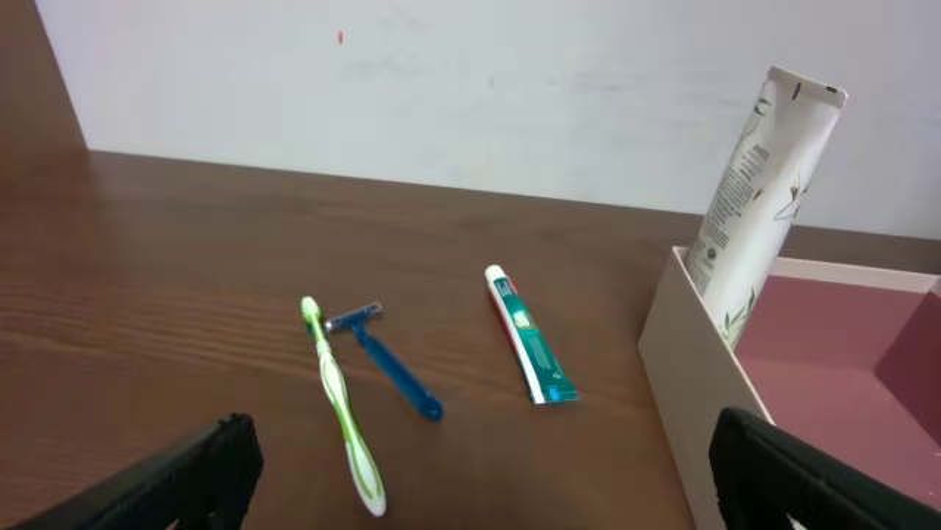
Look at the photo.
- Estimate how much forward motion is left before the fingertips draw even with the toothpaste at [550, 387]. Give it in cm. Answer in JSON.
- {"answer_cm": 18.2}
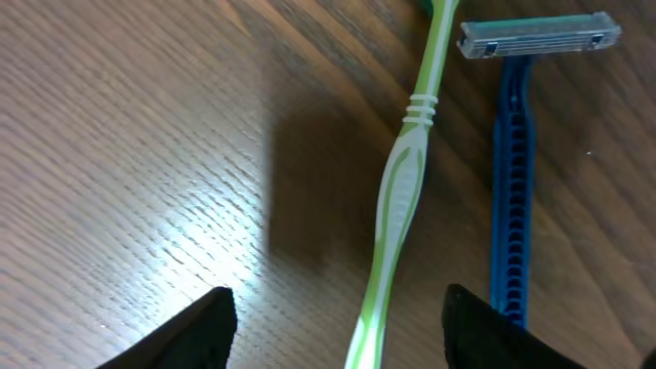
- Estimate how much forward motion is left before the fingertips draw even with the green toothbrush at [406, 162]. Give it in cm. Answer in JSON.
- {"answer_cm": 3.2}
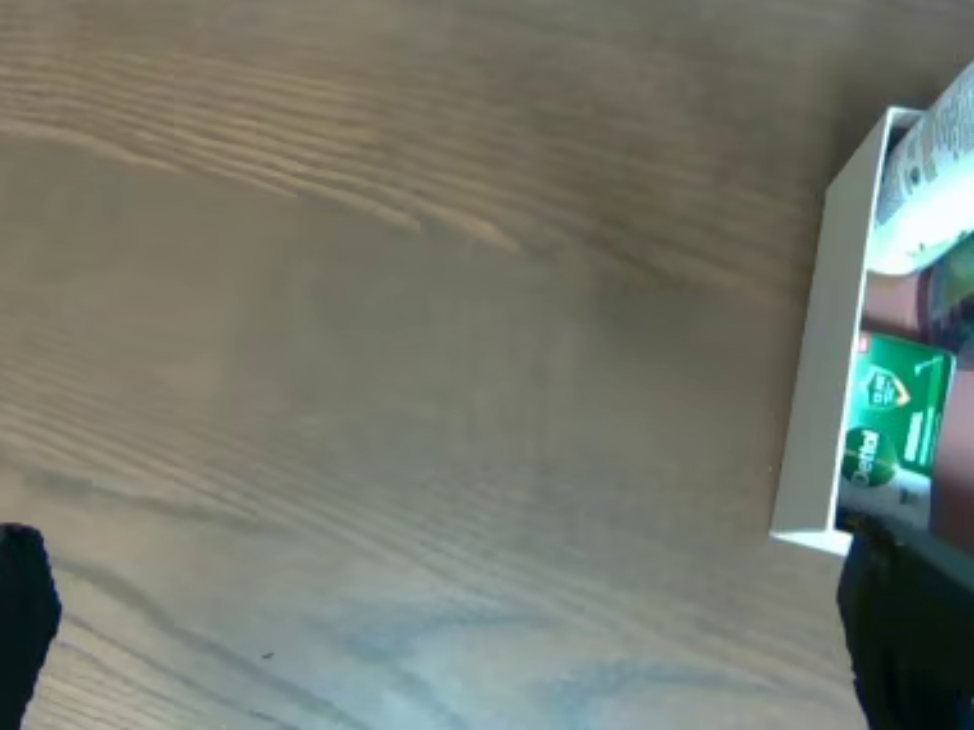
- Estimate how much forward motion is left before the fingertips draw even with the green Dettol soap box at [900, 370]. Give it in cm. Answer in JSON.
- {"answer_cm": 25.8}
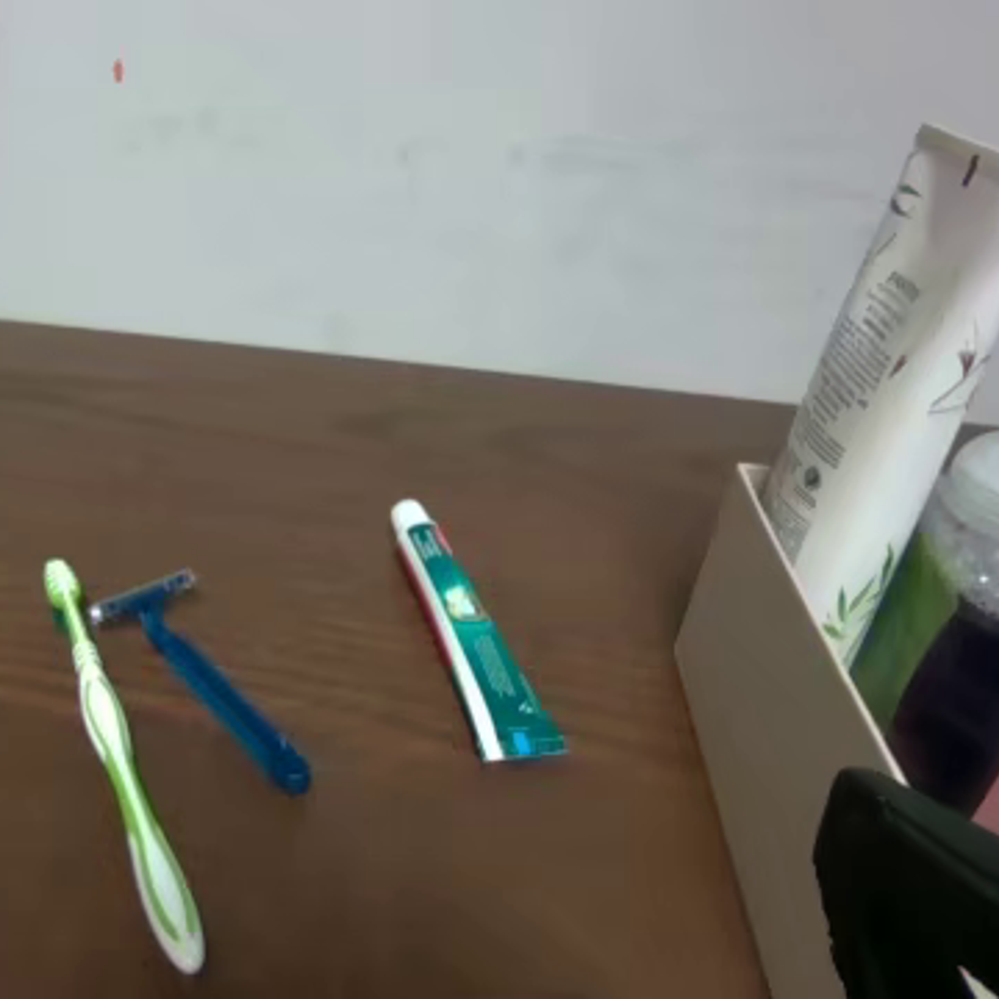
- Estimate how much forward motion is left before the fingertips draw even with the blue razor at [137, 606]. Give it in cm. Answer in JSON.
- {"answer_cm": 24.2}
